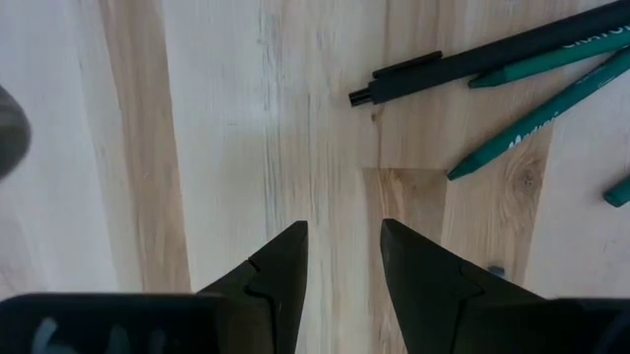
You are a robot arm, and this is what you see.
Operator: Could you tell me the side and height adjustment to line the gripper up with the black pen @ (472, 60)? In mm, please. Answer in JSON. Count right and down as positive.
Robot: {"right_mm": 54, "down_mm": -57}
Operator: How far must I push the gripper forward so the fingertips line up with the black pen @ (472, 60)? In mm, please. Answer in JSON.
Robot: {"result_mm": 43}
